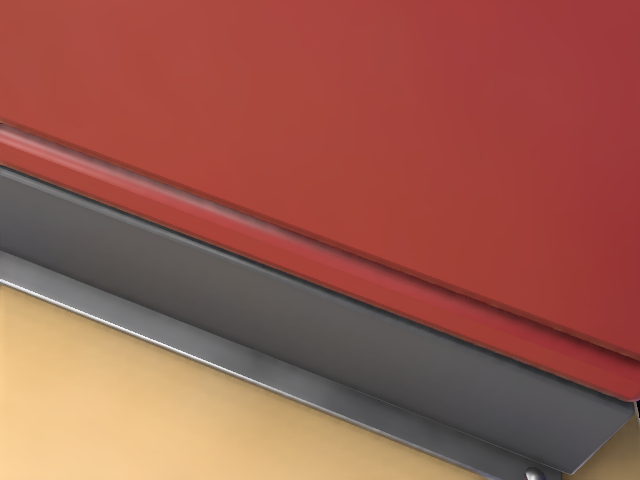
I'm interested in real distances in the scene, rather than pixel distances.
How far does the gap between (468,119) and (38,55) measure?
141 millimetres

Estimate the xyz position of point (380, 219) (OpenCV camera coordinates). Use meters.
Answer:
(0.020, -0.007, 0.185)

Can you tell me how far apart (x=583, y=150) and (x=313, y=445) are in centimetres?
14.4

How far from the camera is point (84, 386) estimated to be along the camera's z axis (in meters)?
0.215

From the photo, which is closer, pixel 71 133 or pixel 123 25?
pixel 123 25

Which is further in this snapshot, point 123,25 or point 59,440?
point 59,440

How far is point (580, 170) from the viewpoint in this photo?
0.157m

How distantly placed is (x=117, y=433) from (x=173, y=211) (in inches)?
3.28

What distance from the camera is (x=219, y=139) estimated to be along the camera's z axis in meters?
0.185

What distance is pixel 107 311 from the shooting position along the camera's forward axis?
241 mm

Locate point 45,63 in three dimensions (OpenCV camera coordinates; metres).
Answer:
(-0.092, -0.059, 0.187)

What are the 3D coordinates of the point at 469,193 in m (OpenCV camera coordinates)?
(0.045, -0.014, 0.170)

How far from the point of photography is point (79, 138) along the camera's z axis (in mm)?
201

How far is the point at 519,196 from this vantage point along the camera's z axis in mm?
166

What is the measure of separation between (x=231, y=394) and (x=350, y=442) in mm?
51

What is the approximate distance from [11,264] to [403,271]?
0.570ft

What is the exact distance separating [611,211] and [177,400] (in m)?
0.167

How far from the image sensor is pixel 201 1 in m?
0.160

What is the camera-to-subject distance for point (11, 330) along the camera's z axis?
0.743 ft

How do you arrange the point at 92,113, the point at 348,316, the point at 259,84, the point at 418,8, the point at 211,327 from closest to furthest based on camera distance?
the point at 418,8 < the point at 259,84 < the point at 92,113 < the point at 348,316 < the point at 211,327

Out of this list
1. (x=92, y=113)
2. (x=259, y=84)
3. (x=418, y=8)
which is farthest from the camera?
(x=92, y=113)

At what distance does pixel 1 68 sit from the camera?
0.193 meters

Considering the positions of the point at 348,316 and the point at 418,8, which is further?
the point at 348,316
